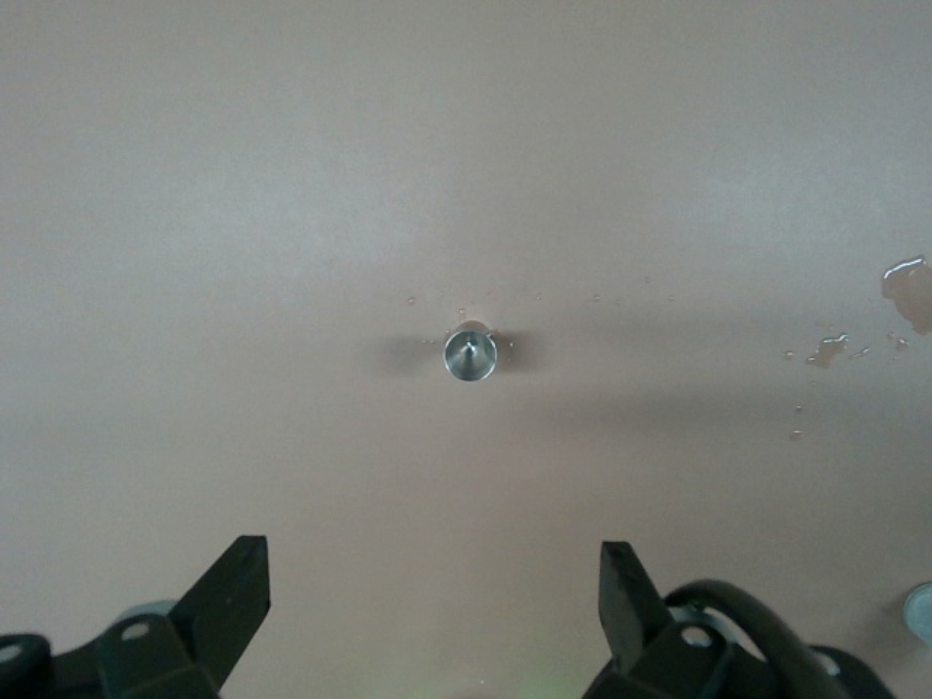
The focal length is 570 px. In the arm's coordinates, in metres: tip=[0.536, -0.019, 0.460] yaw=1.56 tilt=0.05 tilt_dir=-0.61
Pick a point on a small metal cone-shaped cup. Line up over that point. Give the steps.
Small metal cone-shaped cup: at (471, 353)
Going straight down, the gripper lands at: (472, 362)
Error right in the image ≈ 0.000 m
Error up in the image ≈ 0.010 m
Image right, in the arm's axes = (cos(yaw), sin(yaw)) = (cos(1.56), sin(1.56)) = (0.011, 1.000)
Image up, in the arm's axes = (-sin(yaw), cos(yaw)) = (-1.000, 0.011)
Move = error right * image right + error up * image up = 0.000 * (0.011, 1.000) + 0.010 * (-1.000, 0.011) = (-0.010, 0.000) m
Target = tip + move = (0.536, -0.019) + (-0.010, 0.000) = (0.526, -0.019) m
Length of the move = sqrt((-0.010)^2 + 0.000^2) = 0.010 m
Already lined up (within 0.02 m)? 0.010 < 0.02, so yes
